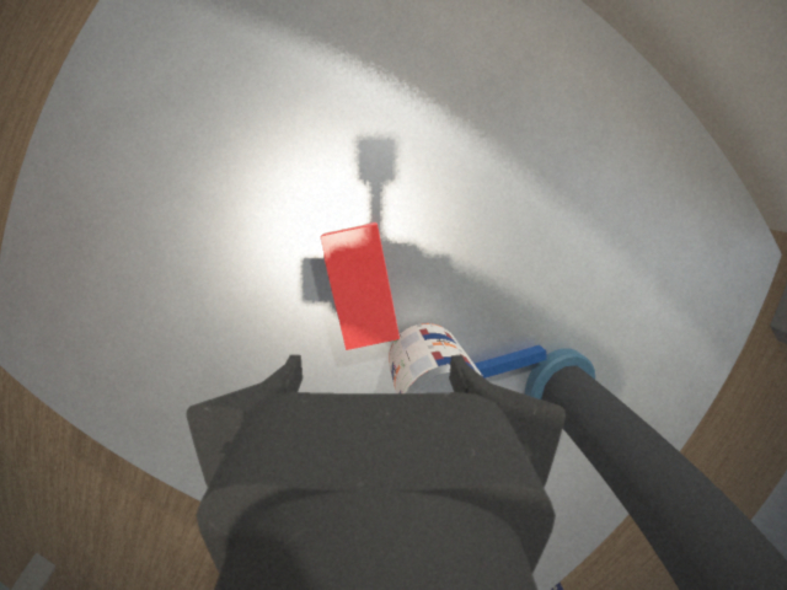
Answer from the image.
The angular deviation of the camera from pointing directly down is 15°.
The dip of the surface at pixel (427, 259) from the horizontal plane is 0°.
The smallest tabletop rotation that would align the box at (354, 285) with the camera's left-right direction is 79°.
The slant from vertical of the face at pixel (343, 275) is 90°.
